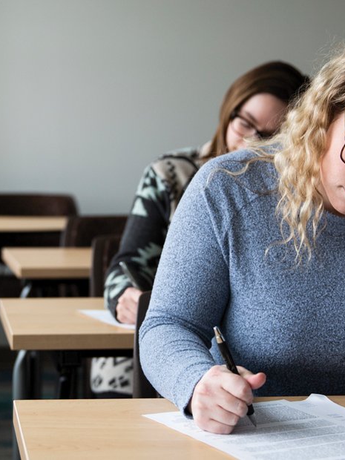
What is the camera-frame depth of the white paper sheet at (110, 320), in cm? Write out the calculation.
Opposite edges: (81, 309), (135, 329)
Physical size across the line of sight ≈ 13.6 cm
Size in the image = √((135 − 81)² + (329 − 309)²) = 58 px
Focal length ≈ 940 px
Distance from the camera = focal length × physical size / size in the image = 940 × 13.6 / 58 = 220.4 cm
